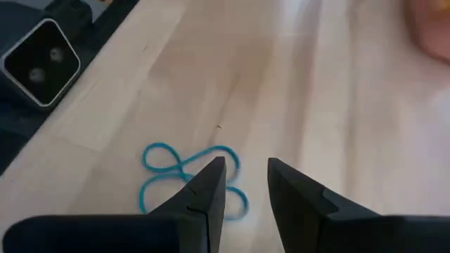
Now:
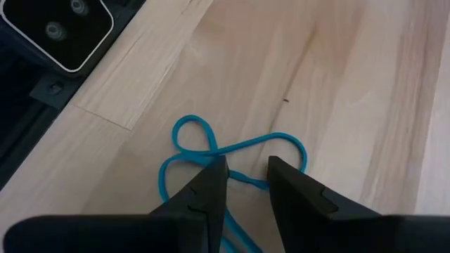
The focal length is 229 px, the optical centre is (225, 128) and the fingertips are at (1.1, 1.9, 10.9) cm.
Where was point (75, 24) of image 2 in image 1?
[52, 69]
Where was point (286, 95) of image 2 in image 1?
[219, 123]
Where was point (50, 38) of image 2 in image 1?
[32, 81]
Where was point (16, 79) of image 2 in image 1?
out of view
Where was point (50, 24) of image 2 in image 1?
[34, 69]
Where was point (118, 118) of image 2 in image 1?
[87, 143]
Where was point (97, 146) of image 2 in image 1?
[70, 166]
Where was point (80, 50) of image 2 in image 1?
[51, 89]
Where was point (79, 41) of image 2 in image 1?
[53, 82]
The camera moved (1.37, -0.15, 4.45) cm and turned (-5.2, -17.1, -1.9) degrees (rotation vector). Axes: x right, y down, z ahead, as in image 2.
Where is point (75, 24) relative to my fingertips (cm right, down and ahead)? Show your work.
Same point in image 1: (52, 69)
Lens distortion: small
Corrected for the turn = (52, 69) rotated by (5.2, 17.1, 1.9) degrees = (141, 53)
Shift in x = 141 - 75 = 66 px
Pixels from centre = 141 - 225 = -84 px
Depth = (focal length * move right - pixels from centre * move ahead) / shift = (229 * 1.37 - (-84) * 4.45) / 66 = (313.73 - (-373.8)) / 66 = 687.53 / 66 = 10.4 cm
Right of the camera = (x - centre x) * depth / focal length = (75 - 225) * 10.4 / 229 = -6.8 cm
Down from the camera = (y - centre y) * depth / focal length = (24 - 128) * 10.4 / 229 = -4.7 cm
From the fingertips = (right, down, depth) - fingertips = (-6.8, -4.7, 10.4) - (1.1, 1.9, 10.9) = (-7.9, -6.6, -0.5) cm
If I closed now, would that point be between the fingertips? no
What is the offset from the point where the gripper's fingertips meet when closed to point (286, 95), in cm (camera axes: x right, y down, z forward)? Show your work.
Same point in image 1: (219, 123)
Lens distortion: small
Corrected for the turn = (219, 123) rotated by (5.2, 17.1, 1.9) degrees = (290, 102)
Shift in y = 102 - 95 = 7 px, too small to triangulate
Estimated depth: about 11.2 cm
Right of the camera = (x - centre x) * depth / focal length = (286 - 225) * 11.2 / 229 = 3.0 cm
Down from the camera = (y - centre y) * depth / focal length = (95 - 128) * 11.2 / 229 = -1.6 cm
From the fingertips = (right, down, depth) - fingertips = (3.0, -1.6, 11.2) - (1.1, 1.9, 10.9) = (1.9, -3.5, 0.3) cm
If I closed now, would that point be between the fingertips? no
